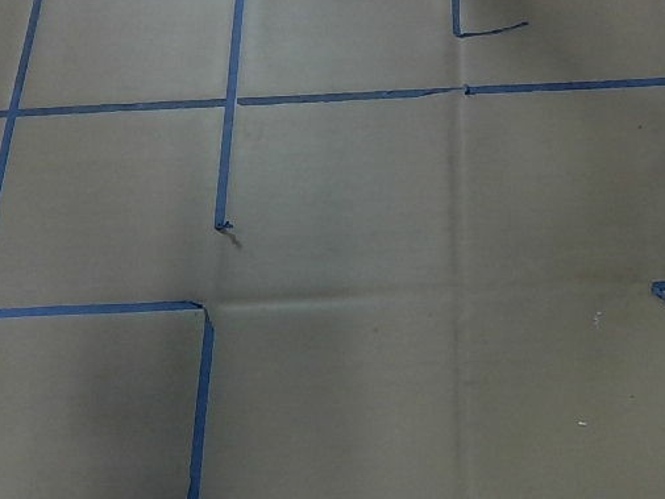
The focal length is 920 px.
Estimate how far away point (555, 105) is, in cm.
96.9
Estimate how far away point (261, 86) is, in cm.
99.8
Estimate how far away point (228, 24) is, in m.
1.038
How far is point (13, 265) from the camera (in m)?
0.925
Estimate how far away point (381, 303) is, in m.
0.889
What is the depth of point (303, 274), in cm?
90.3
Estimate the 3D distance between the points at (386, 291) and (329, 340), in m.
0.074
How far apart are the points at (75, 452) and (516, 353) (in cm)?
41.4
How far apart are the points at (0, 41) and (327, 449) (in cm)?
62.8
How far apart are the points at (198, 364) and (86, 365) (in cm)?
10.8
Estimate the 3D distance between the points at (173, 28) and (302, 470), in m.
0.543
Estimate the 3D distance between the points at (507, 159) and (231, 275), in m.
0.303
